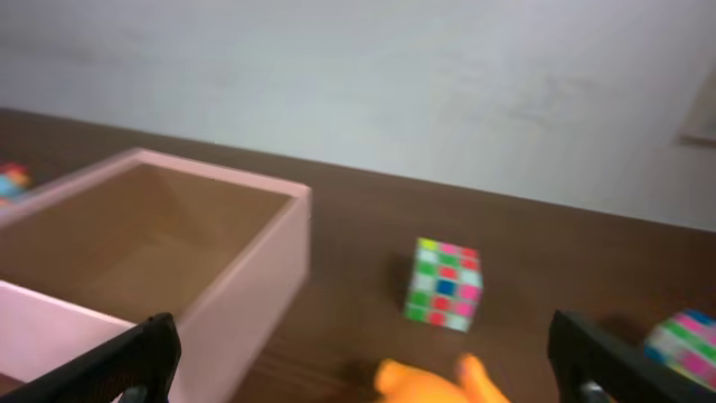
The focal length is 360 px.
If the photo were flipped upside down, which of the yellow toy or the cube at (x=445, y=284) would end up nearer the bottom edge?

the cube

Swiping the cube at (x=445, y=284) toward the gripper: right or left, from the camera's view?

left

